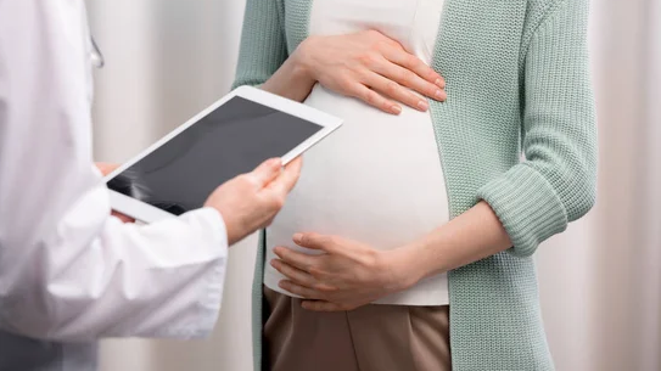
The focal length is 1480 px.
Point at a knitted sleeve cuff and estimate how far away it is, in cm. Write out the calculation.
Pixel: (525, 207)
Opposite edges: (504, 173), (545, 239)
Size in the image = sqrt((545 - 504)^2 + (239 - 173)^2) = 78 px
True size ≈ 8.9 cm
Depth = focal length * true size / size in the image = 1480 * 8.9 / 78 = 168.9 cm
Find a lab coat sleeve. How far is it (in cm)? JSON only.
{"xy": [51, 167], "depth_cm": 125.6}
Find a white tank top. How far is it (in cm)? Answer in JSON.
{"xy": [371, 140], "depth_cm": 175.8}
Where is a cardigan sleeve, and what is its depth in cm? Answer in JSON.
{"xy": [552, 131], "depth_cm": 170.4}
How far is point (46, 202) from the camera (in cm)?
125.5
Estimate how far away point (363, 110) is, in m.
1.780
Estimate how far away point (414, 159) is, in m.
1.740
